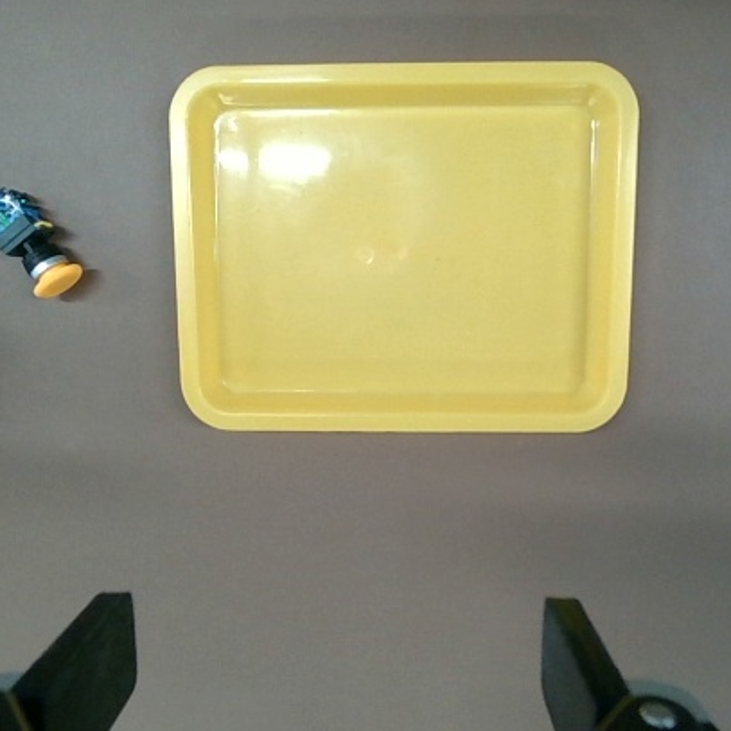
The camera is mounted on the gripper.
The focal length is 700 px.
forward distance from the fingertips along the tool axis to the yellow tray at x=405, y=236:
0.384 m.
the yellow tray at x=405, y=236 side relative to gripper (left/right):
Right.
vertical gripper jog to the yellow tray at x=405, y=236 in wrist frame:
Up by 0.111 m.
